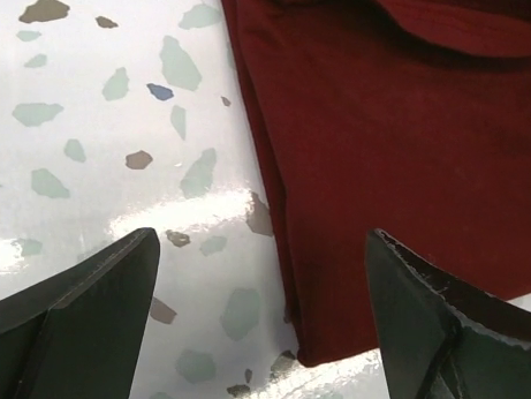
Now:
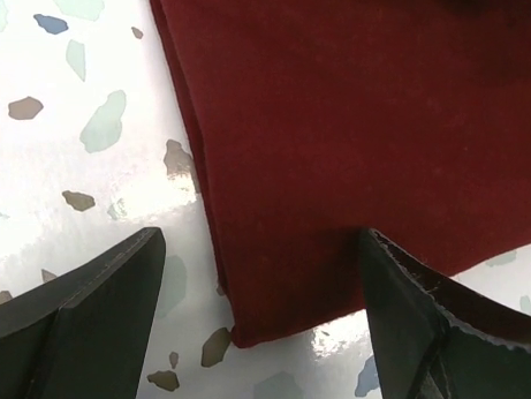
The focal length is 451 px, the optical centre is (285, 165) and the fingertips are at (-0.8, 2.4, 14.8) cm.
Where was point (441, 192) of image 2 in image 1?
[467, 245]
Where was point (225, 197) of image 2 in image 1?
[298, 238]
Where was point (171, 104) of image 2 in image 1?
[252, 161]
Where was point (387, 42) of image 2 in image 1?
[425, 119]
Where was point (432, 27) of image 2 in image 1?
[461, 108]
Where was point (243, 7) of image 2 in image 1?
[314, 86]
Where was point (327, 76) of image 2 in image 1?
[378, 146]
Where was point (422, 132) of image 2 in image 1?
[451, 195]
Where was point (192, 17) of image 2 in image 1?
[276, 92]
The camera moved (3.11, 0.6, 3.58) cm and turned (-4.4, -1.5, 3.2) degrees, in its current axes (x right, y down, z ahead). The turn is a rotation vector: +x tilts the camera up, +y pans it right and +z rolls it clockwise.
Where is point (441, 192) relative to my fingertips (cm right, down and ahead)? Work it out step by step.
Match in image 1: (467, 245)
Lens distortion: small
With the camera's turn undone = (467, 245) rotated by (4.4, 1.5, -3.2) degrees = (482, 200)
Disparity in x = 482 - 441 = 41 px
Pixels from centre = 482 - 285 = 197 px
Depth = (focal length * move right - pixels from centre * move ahead) / disparity = (451 * 3.11 - 197 * 3.58) / 41 = (1402.61 - 705.26) / 41 = 697.35 / 41 = 17.0 cm
Right of the camera = (x - centre x) * depth / focal length = (441 - 285) * 17.0 / 451 = 5.9 cm
Down from the camera = (y - centre y) * depth / focal length = (192 - 165) * 17.0 / 451 = 1.0 cm
Offset = (right, down, depth) - fingertips = (5.9, 1.0, 17.0) - (-0.8, 2.4, 14.8) = (6.7, -1.4, 2.2) cm
Is that point where the fingertips would close? no
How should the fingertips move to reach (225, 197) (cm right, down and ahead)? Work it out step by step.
Match in image 1: (298, 238)
Lens distortion: small
With the camera's turn undone = (298, 238) rotated by (4.4, 1.5, -3.2) degrees = (313, 202)
Disparity in x = 313 - 225 = 88 px
Pixels from centre = 313 - 285 = 28 px
Depth = (focal length * move right - pixels from centre * move ahead) / disparity = (451 * 3.11 - 28 * 3.58) / 88 = (1402.61 - 100.24) / 88 = 1302.37 / 88 = 14.8 cm
Right of the camera = (x - centre x) * depth / focal length = (225 - 285) * 14.8 / 451 = -2.0 cm
Down from the camera = (y - centre y) * depth / focal length = (197 - 165) * 14.8 / 451 = 1.1 cm
Offset = (right, down, depth) - fingertips = (-2.0, 1.1, 14.8) - (-0.8, 2.4, 14.8) = (-1.2, -1.3, 0.0) cm
Is that point where the fingertips would close? maybe
